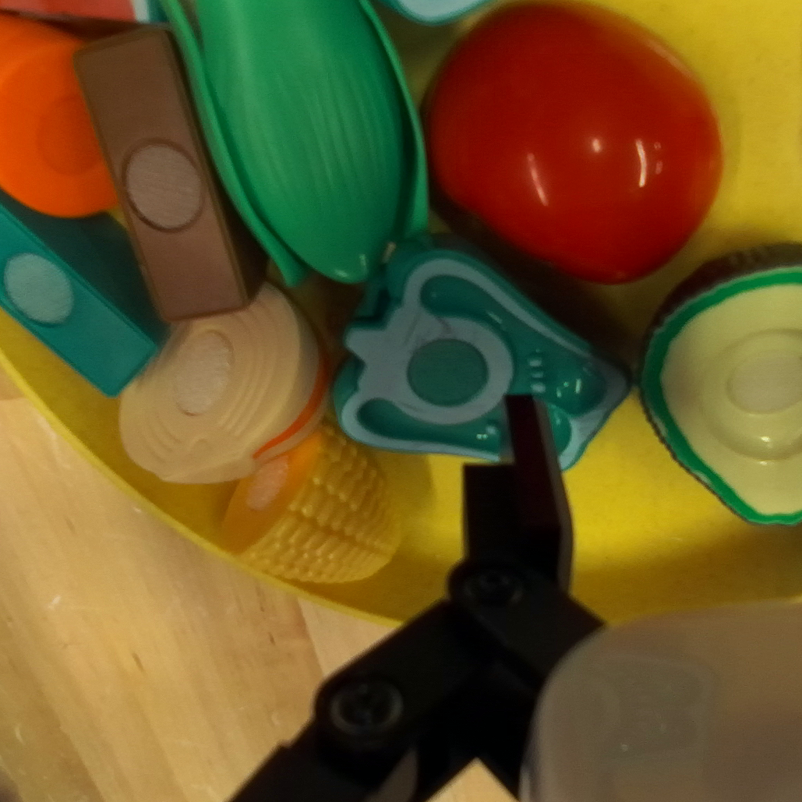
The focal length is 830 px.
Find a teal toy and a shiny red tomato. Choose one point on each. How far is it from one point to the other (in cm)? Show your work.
Teal toy: at (447, 372), depth ≈ 17.0 cm
Shiny red tomato: at (572, 142), depth ≈ 14.3 cm
Difference in the image plane ≈ 4.3 cm
Depth difference = 17.0 - 14.3 = 2.7 cm
Straight-line distance = sqrt(difference in the image plane^2 + depth difference^2) = sqrt(4.3^2 + 2.7^2) = 5.1 cm
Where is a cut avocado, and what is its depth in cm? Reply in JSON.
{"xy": [771, 383], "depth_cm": 16.1}
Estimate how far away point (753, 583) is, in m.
0.191
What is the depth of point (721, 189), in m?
0.166
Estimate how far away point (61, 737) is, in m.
0.298
